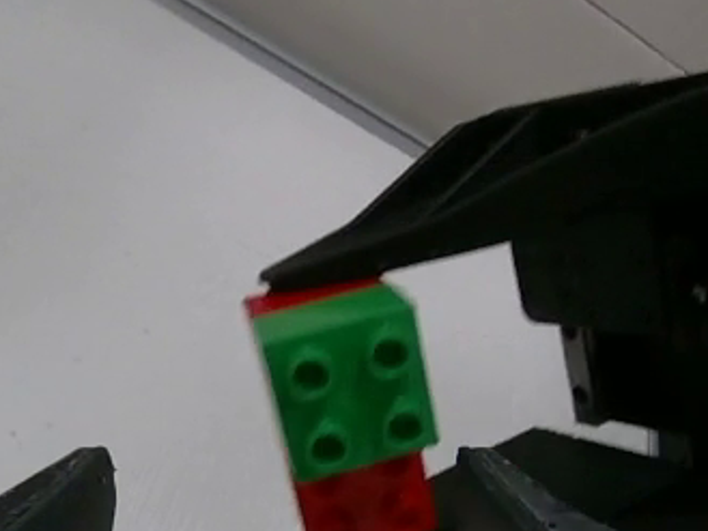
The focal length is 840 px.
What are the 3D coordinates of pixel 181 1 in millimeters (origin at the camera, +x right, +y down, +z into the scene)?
(-142, -214, 712)

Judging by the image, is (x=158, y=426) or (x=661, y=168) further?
(x=158, y=426)

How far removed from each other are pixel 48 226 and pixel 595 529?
0.448 metres

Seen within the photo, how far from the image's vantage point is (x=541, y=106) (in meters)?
0.214

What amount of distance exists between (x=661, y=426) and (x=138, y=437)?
0.954 ft

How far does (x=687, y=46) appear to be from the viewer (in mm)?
706

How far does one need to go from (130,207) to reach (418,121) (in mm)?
336

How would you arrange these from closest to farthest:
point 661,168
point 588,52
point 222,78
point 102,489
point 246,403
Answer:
point 102,489 < point 661,168 < point 246,403 < point 222,78 < point 588,52

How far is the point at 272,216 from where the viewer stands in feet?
1.943

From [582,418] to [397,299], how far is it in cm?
10.2

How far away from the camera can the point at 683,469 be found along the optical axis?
20.3cm

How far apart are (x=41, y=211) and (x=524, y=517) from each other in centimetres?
44.9

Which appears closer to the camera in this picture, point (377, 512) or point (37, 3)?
point (377, 512)

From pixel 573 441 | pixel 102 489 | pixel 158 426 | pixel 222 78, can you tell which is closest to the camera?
pixel 102 489

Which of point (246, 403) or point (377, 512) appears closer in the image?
point (377, 512)

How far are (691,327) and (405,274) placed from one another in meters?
0.426

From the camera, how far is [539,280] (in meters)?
0.239

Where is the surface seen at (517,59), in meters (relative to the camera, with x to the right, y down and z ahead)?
(0.136, -0.170, 0.737)

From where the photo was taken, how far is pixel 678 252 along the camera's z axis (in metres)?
0.205

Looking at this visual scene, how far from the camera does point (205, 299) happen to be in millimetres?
518

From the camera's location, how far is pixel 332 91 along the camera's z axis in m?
0.746

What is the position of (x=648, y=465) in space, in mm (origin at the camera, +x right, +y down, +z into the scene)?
(73, 50, 209)

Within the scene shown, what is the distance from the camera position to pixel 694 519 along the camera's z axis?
18.5 cm
